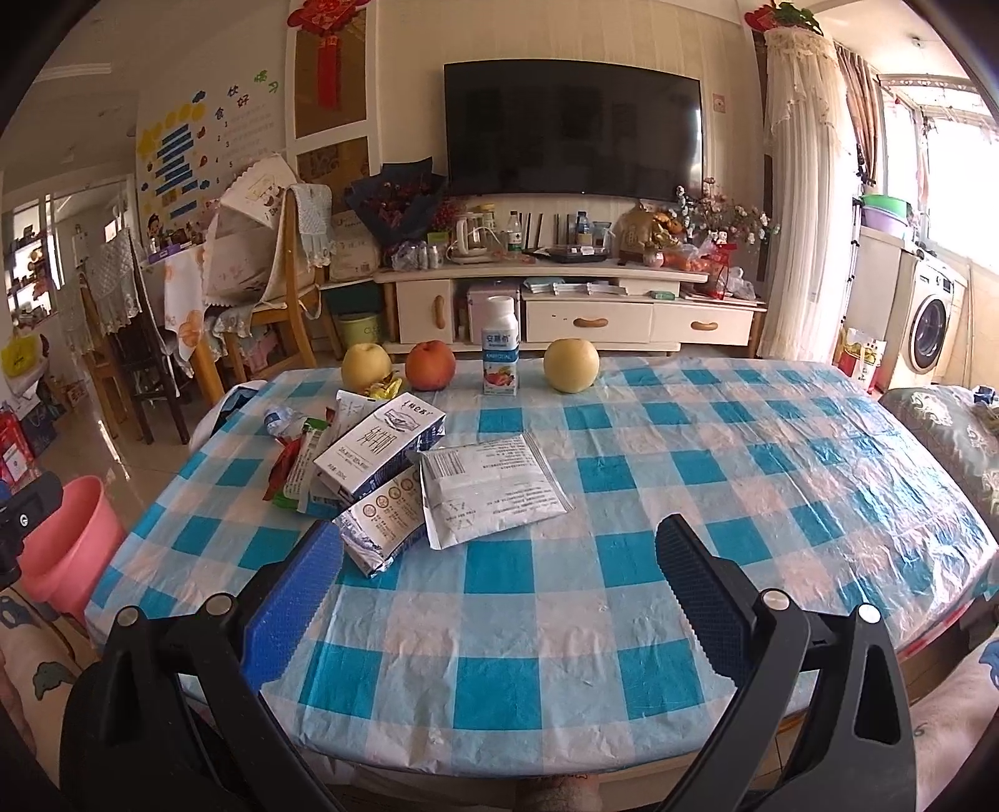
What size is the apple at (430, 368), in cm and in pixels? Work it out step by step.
Real size ≈ 7.4 cm
Opposite edges: (430, 340), (430, 390)
Apparent size = 390 - 340 = 50 px
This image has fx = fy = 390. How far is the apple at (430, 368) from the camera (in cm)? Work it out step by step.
Distance = focal length · real size / apparent size = 390 · 7.4 / 50 = 57.7 cm
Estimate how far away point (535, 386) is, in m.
0.569
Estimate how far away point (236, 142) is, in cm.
138.5
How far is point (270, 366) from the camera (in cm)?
178.5
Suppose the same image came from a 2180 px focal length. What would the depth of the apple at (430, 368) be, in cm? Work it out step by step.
Distance = focal length · real size / apparent size = 2180 · 7.4 / 50 = 322.6 cm
